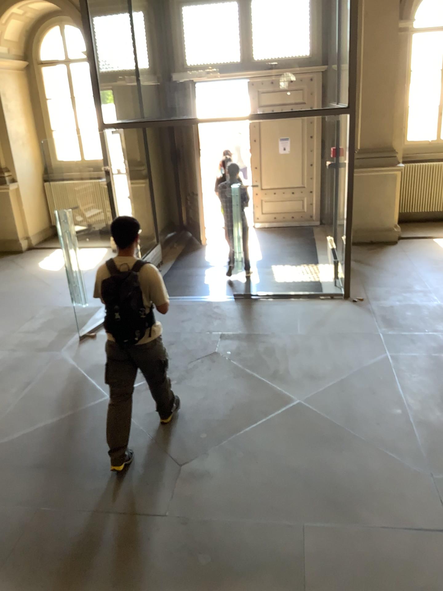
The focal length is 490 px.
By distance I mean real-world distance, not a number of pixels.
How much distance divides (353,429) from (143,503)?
1730 millimetres

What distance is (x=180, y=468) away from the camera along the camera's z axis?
366 centimetres

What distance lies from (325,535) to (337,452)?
2.59ft

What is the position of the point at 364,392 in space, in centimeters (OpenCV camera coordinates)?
(128, 92, 441)

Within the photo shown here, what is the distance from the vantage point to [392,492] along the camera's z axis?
3316mm

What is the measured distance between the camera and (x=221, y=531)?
311cm

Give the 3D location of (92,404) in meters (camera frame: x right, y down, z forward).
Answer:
(-1.19, 1.06, 4.57)

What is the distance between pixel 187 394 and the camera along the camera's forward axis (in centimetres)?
464

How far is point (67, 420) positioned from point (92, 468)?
0.74m

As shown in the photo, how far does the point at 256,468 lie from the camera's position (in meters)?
3.61

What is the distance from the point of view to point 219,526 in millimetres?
3143

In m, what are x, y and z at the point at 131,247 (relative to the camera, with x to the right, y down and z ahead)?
(-0.63, -0.30, 3.51)

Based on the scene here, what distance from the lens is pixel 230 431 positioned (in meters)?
4.05

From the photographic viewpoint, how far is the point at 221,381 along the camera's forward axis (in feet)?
15.9

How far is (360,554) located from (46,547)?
75.1 inches

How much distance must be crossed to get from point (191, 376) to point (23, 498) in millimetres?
1956

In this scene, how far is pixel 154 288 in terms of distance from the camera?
3488 millimetres
